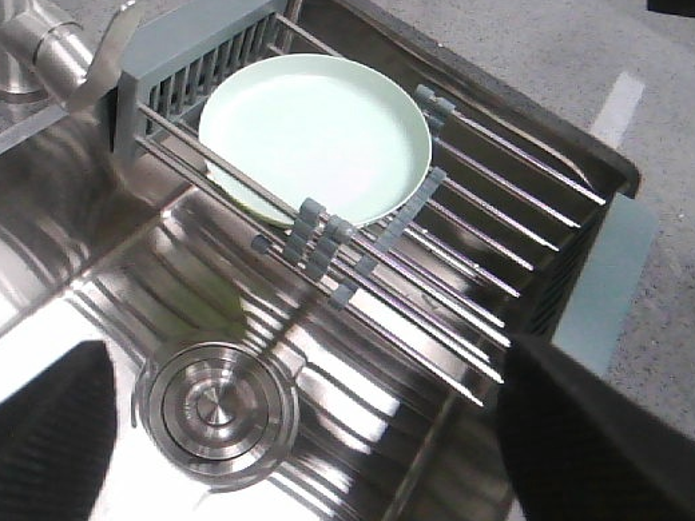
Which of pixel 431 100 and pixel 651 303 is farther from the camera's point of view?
pixel 431 100

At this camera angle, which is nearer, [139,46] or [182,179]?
[139,46]

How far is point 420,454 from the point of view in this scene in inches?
22.25

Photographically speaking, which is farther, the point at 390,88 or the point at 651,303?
the point at 390,88

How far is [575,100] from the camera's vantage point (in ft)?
1.94

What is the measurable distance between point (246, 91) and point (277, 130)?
1.73 inches

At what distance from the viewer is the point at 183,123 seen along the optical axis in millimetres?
527

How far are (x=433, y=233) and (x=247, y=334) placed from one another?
193mm

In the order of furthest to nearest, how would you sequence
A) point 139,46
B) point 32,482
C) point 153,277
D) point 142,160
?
point 153,277 > point 142,160 > point 139,46 > point 32,482

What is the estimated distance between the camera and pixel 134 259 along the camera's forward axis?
1.899ft

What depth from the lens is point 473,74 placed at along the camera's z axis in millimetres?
584

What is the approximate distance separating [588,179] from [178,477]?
412mm

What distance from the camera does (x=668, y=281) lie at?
0.49 metres

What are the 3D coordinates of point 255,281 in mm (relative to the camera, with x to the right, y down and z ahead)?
(-86, 19, 611)

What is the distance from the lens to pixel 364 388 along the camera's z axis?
59.1 cm

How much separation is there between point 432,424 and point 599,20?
44.3cm

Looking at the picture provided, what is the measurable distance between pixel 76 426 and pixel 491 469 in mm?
421

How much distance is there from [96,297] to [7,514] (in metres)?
0.51

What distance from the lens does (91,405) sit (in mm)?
100

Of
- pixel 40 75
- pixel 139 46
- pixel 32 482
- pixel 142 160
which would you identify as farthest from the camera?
pixel 142 160

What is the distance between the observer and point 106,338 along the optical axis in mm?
540

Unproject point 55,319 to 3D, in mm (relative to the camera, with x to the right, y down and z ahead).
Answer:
(-238, 48, 531)

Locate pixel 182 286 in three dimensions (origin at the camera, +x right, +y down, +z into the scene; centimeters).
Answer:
(-14.8, 2.3, 58.5)
